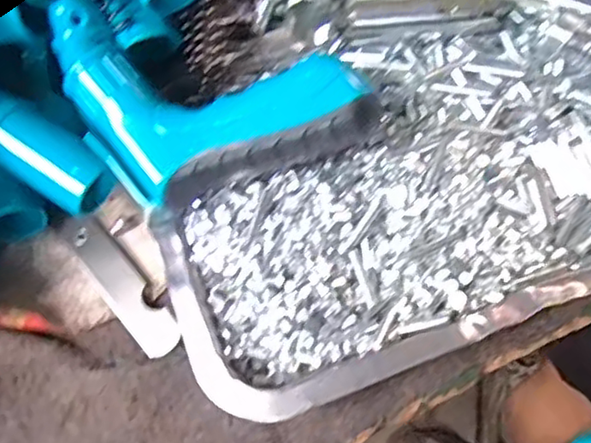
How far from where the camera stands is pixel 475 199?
28.8 cm

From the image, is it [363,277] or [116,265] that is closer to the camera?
[363,277]

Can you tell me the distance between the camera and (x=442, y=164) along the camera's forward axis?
0.959 feet

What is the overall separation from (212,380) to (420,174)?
0.424 feet

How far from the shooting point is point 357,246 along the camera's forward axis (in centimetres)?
29.3

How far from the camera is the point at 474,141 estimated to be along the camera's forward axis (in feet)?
0.959

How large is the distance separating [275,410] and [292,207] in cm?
9.1

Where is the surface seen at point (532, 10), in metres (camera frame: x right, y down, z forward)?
(0.120, -0.106, 0.321)

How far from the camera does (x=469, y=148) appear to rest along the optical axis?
0.955ft

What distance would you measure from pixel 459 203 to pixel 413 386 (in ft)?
0.280

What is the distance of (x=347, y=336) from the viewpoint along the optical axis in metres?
0.278

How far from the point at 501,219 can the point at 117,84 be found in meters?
0.183

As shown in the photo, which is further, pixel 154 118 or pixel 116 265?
pixel 116 265

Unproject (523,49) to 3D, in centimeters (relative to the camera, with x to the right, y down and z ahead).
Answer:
(11.5, -8.6, 31.9)

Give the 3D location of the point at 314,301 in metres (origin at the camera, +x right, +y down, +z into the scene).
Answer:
(0.008, 0.035, 0.283)

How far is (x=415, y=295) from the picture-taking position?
282 millimetres

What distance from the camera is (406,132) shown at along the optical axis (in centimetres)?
30.0

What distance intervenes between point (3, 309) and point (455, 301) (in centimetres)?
21.0

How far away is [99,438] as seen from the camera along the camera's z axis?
0.288 metres
